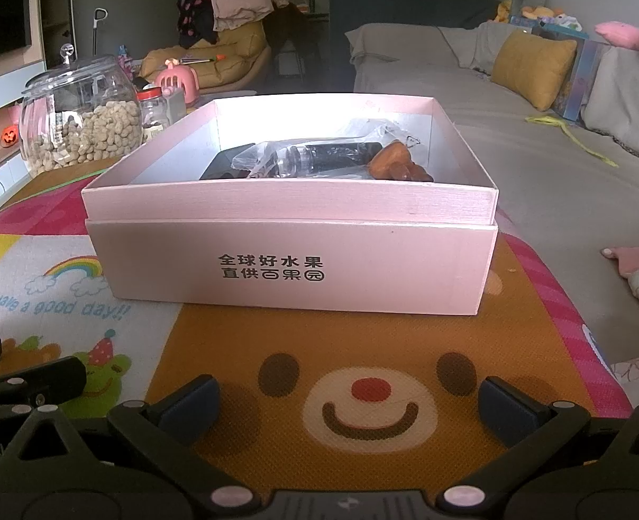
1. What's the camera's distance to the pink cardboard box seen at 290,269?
Around 178 millimetres
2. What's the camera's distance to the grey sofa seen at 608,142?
Around 733 millimetres
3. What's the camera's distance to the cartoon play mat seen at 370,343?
Around 172 millimetres
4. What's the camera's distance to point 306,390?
Around 153 millimetres
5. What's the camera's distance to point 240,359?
Around 169 millimetres
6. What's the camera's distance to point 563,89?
Around 972 millimetres
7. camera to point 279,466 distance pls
Around 125 millimetres
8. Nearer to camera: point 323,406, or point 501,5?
Point 323,406
